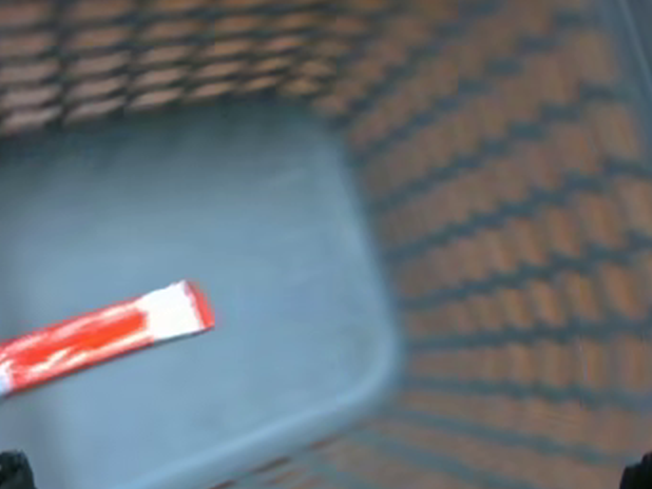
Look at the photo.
Prompt: How far away from the viewer does the spot at pixel [71, 469] sit?
A) 42.1in
B) 74.4in
C) 23.8in
D) 13.4in
Response: D

Prompt: Does the spot at pixel [424, 425] fall at a range of less than 6.1in from the camera?
A) Yes
B) No
Response: B

Prompt: If I'm looking through this camera, how far away is the spot at pixel [147, 86]?
A) 14.7in
B) 25.0in
C) 8.6in
Response: A

Prompt: How far off is the spot at pixel [225, 187] from whoever took this picture?
A) 16.1in
B) 119.9in
C) 31.4in
D) 61.4in
Response: A

Prompt: What depth does the camera see the spot at pixel [483, 143] at?
A) 5.0in
B) 8.1in
C) 13.2in
D) 3.0in
Response: C

